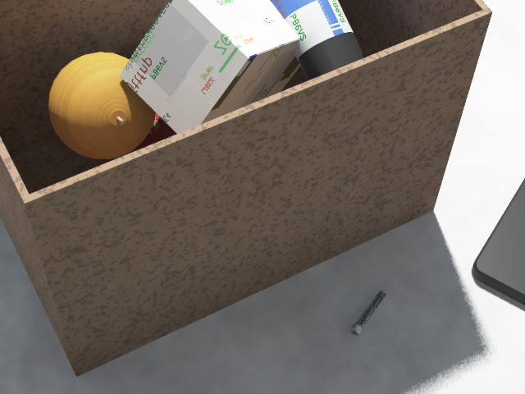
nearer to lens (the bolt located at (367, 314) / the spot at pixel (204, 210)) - The spot at pixel (204, 210).
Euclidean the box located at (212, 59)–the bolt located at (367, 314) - 22 cm.
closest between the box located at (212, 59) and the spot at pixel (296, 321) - The box located at (212, 59).
